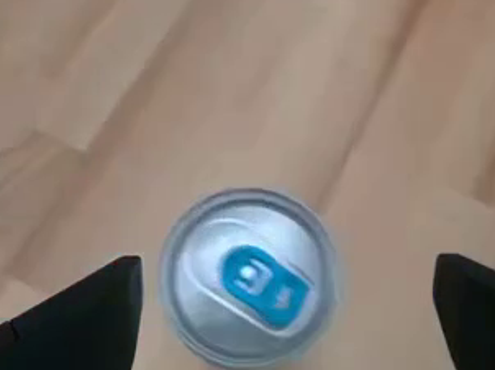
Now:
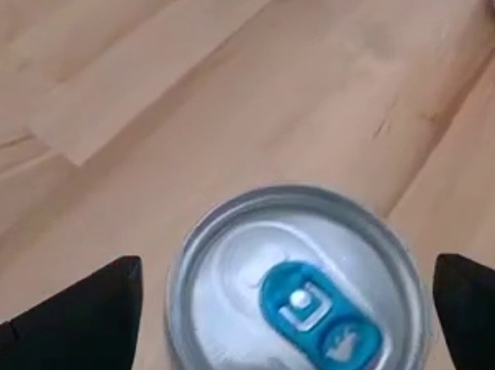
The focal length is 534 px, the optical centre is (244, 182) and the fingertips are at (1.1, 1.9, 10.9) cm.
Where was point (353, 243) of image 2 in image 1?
[285, 222]
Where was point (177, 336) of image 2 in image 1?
[169, 306]
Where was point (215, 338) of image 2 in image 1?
[193, 306]
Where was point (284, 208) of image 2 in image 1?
[232, 207]
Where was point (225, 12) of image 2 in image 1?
out of view
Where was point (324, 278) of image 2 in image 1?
[264, 254]
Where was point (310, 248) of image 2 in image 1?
[253, 233]
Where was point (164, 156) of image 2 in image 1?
[155, 123]
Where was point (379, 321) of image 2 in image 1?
[306, 278]
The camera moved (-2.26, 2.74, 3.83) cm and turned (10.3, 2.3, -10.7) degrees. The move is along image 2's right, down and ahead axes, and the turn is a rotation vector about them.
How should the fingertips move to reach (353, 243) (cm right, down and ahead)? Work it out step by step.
In image 1: (285, 222)
Lens distortion: small
With the camera's turn undone = (285, 222) rotated by (-10.3, -2.3, 10.7) degrees = (247, 325)
Disparity in x = 247 - 353 = -106 px
Pixels from centre = 247 - 244 = 3 px
Depth = (focal length · move right - pixels from centre · move ahead) / disparity = (534 · (-2.26) - 3 · 3.83) / (-106) = (-1206.84 - 11.49) / (-106) = -1218.33 / (-106) = 11.5 cm
Right of the camera = (x - centre x) · depth / focal length = (353 - 244) · 11.5 / 534 = 2.3 cm
Down from the camera = (y - centre y) · depth / focal length = (243 - 182) · 11.5 / 534 = 1.3 cm
From the fingertips = (right, down, depth) - fingertips = (2.3, 1.3, 11.5) - (1.1, 1.9, 10.9) = (1.2, -0.6, 0.6) cm
Would closing now pinch that exact spot? maybe
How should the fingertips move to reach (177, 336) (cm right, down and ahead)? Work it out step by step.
In image 1: (169, 306)
Lens distortion: small
With the camera's turn undone = (169, 306) rotated by (-10.3, -2.3, 10.7) degrees = (109, 394)
Disparity in x = 109 - 177 = -68 px
Pixels from centre = 109 - 244 = -135 px
Depth = (focal length · move right - pixels from centre · move ahead) / disparity = (534 · (-2.26) - (-135) · 3.83) / (-68) = (-1206.84 - (-517.05)) / (-68) = -689.79 / (-68) = 10.1 cm
Right of the camera = (x - centre x) · depth / focal length = (177 - 244) · 10.1 / 534 = -1.3 cm
Down from the camera = (y - centre y) · depth / focal length = (336 - 182) · 10.1 / 534 = 2.9 cm
From the fingertips = (right, down, depth) - fingertips = (-1.3, 2.9, 10.1) - (1.1, 1.9, 10.9) = (-2.4, 1.0, -0.8) cm
Would closing now pinch that exact spot? maybe
